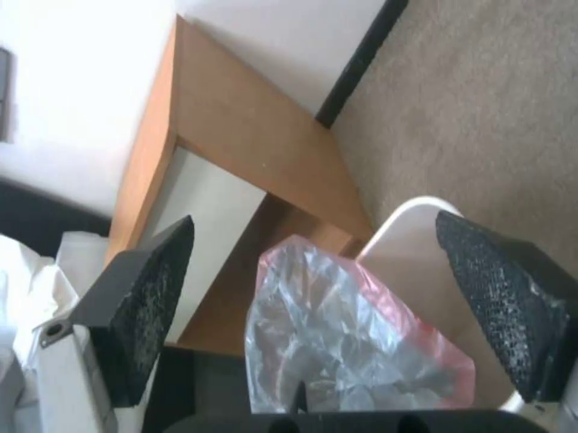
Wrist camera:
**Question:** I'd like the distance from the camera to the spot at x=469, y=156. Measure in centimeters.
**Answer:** 50.2 centimeters

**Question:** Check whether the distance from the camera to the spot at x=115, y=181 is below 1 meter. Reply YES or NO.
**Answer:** YES

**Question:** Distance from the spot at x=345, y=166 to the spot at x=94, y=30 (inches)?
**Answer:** 22.9 inches

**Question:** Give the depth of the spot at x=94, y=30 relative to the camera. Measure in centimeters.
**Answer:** 57.0 centimeters

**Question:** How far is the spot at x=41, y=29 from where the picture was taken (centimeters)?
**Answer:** 55.0 centimeters

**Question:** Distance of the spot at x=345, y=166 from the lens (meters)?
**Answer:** 0.734 meters

